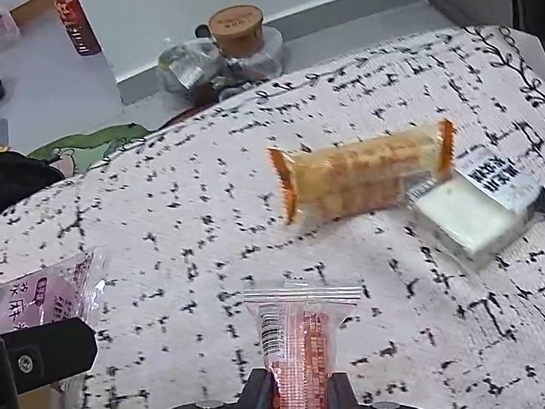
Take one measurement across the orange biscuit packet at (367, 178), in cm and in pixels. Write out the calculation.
Actual size ≈ 4.0 cm
Endpoints: (361, 141), (373, 209)
Size in pixels = √((373 - 361)² + (209 - 141)²) = 69 px
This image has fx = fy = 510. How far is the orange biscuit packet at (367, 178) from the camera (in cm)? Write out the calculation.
Depth = focal length · actual size / size in pixels = 510 · 4.0 / 69 = 29.6 cm
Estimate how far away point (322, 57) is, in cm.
125.5
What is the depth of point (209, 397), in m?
0.267
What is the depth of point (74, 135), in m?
1.291
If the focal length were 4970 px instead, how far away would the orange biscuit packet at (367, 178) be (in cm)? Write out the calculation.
Depth = focal length · actual size / size in pixels = 4970 · 4.0 / 69 = 288.1 cm
